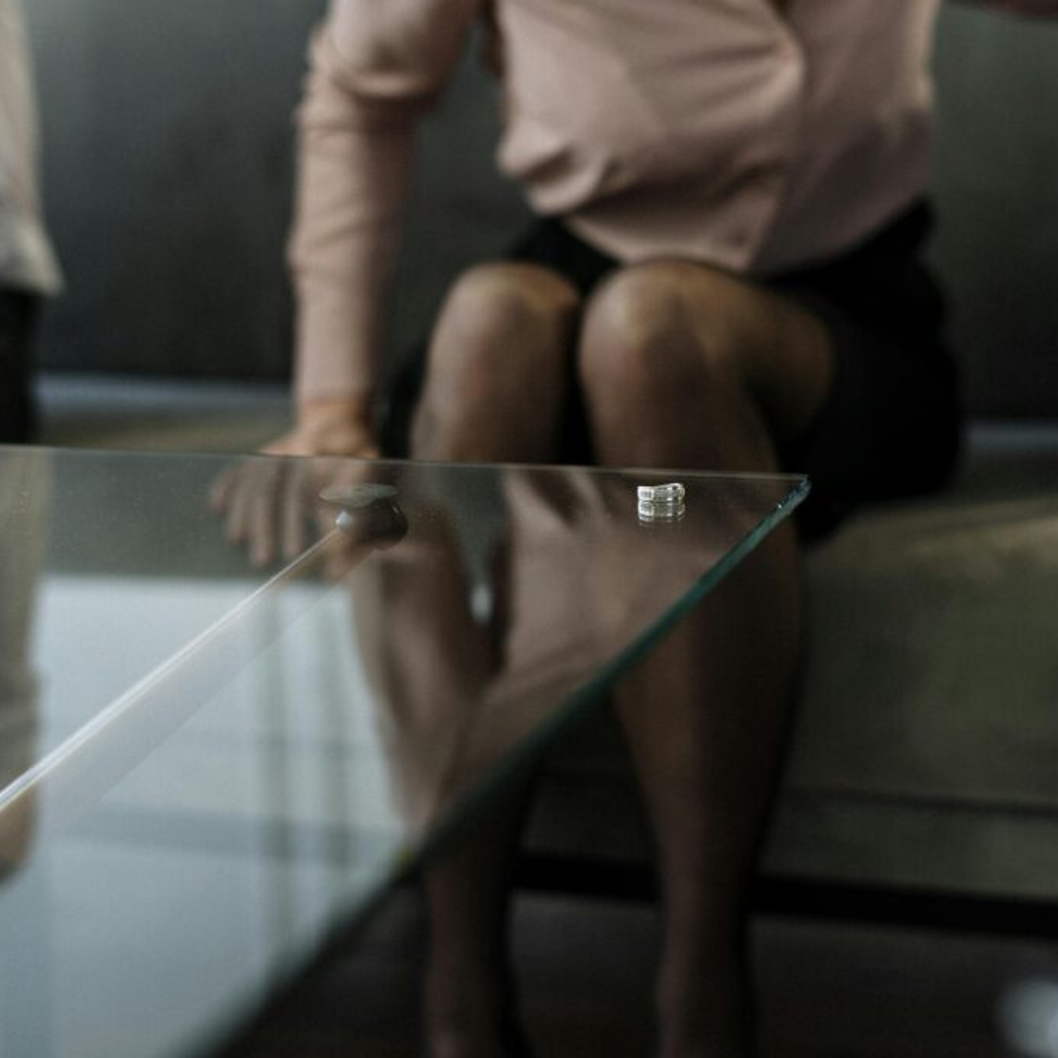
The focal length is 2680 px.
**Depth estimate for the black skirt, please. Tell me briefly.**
It's roughly 2.18m from the lens.

